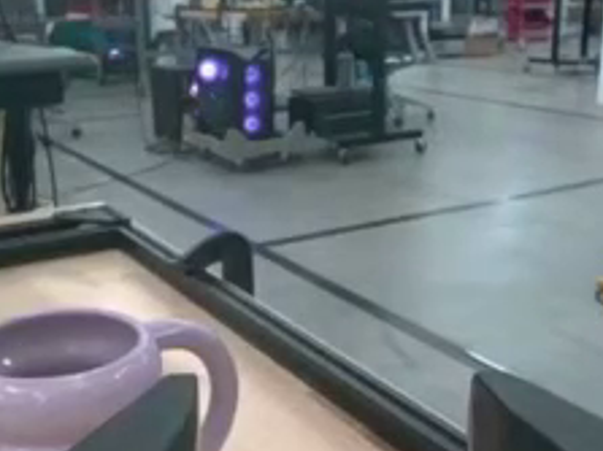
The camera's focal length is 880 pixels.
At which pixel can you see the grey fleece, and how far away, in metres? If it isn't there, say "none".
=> none
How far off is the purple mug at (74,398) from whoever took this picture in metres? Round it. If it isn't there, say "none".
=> 0.3
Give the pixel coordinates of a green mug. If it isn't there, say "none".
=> none
